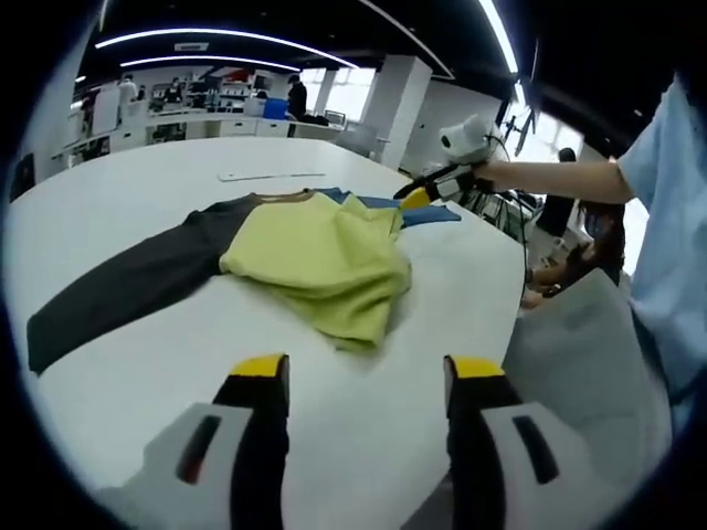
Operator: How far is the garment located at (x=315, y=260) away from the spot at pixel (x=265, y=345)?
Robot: 13.1cm
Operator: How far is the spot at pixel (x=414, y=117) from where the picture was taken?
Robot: It's roughly 411.9cm from the lens.
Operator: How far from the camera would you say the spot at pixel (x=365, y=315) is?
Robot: Its depth is about 22.1cm.
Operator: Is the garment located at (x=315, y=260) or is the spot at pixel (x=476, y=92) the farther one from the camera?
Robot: Looks like the spot at pixel (x=476, y=92).
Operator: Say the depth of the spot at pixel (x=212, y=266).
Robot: Roughly 21.3cm.
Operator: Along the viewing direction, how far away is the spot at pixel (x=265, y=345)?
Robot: About 17.2cm from the camera.
